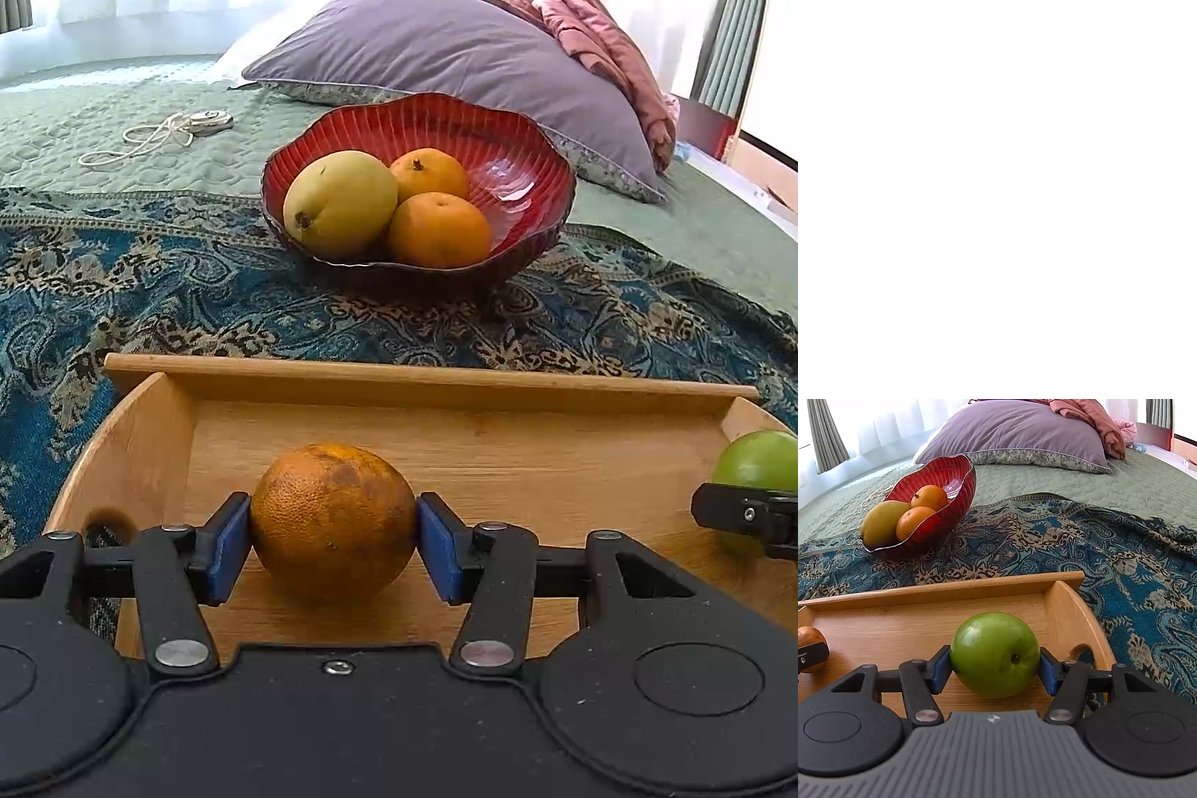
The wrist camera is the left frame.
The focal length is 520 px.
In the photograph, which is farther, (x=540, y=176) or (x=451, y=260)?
(x=540, y=176)

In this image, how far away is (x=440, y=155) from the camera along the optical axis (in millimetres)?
357

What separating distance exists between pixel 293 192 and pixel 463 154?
0.160 m

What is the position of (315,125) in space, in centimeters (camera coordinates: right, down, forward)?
(-6.3, -22.3, 37.9)

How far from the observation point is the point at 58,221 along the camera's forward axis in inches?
12.33

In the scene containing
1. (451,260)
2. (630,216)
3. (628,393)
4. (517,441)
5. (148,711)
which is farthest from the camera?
(630,216)

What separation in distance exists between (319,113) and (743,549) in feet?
2.389

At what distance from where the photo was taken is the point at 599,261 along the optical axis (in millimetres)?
435

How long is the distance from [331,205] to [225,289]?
0.262 ft

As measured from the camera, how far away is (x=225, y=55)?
31.71 inches

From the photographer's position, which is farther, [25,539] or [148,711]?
[25,539]

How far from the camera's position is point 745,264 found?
22.50 inches

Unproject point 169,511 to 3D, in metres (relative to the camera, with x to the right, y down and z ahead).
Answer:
(-0.081, 0.041, 0.170)

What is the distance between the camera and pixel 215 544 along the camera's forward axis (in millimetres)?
100

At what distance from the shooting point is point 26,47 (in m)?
0.963

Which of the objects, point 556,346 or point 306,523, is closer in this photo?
point 306,523

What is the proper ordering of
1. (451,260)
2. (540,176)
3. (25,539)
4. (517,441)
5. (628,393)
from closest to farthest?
1. (25,539)
2. (517,441)
3. (628,393)
4. (451,260)
5. (540,176)

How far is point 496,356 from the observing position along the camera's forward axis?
296 millimetres

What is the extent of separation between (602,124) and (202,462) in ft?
2.436

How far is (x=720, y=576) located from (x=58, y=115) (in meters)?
0.949

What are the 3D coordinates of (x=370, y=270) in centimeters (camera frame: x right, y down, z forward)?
(-1.6, -7.4, 29.3)

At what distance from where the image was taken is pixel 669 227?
1.965 feet

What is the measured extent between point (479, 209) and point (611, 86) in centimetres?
59.8
